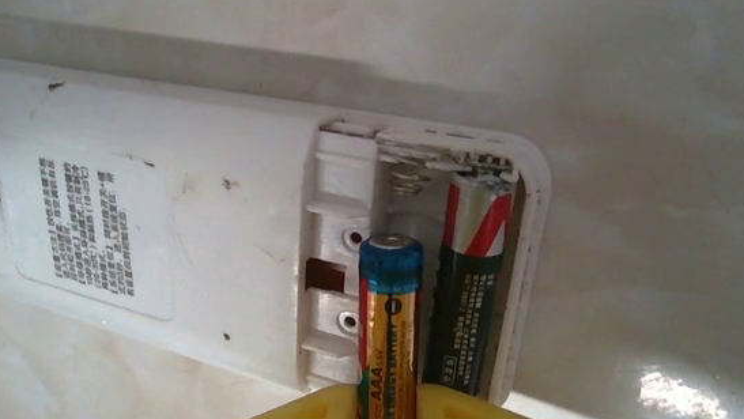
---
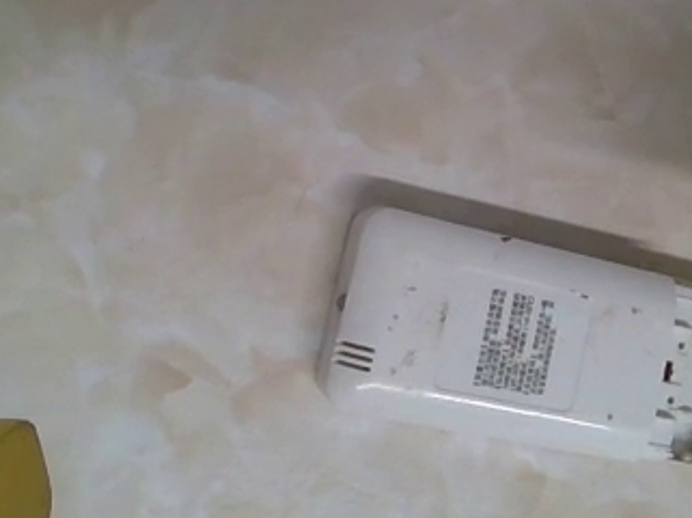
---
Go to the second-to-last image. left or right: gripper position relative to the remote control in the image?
Right

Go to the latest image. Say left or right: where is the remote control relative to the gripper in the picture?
Right

